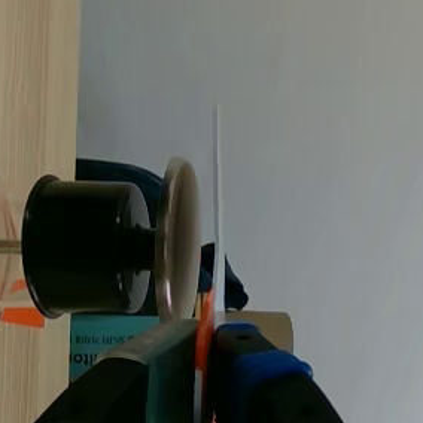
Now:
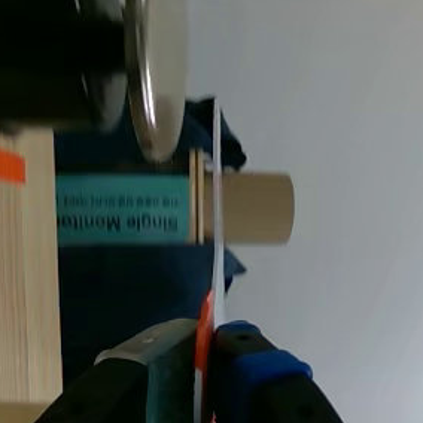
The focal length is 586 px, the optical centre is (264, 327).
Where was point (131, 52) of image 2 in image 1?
[158, 258]
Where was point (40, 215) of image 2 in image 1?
[56, 355]
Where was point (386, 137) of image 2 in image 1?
[379, 274]
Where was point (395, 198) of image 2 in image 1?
[391, 330]
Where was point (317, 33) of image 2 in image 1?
[312, 185]
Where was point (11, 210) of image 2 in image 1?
[29, 353]
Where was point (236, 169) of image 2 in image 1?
[238, 308]
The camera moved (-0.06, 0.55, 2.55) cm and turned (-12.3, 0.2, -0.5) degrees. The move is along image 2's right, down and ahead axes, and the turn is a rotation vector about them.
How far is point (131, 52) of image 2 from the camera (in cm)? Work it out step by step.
Match in image 1: (158, 258)
Lens distortion: small
Without the rotation = (158, 258) rotated by (12.3, -0.2, 0.5) degrees = (152, 124)
Disparity in y = 124 - 52 = 72 px
Pixels from centre = 124 - 327 = -203 px
Depth = (focal length × move down - pixels from centre × move ahead) / disparity = (586 × 0.55 - (-203) × 2.55) / 72 = (322.3 - (-517.65)) / 72 = 839.95 / 72 = 11.7 cm
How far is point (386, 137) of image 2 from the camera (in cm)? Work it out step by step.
Match in image 1: (379, 274)
Lens distortion: small
Without the rotation = (379, 274) rotated by (12.3, -0.2, 0.5) degrees = (383, 144)
Disparity in y = 144 - 137 = 7 px, too small to triangulate
Depth by eye ≈ 102.6 cm
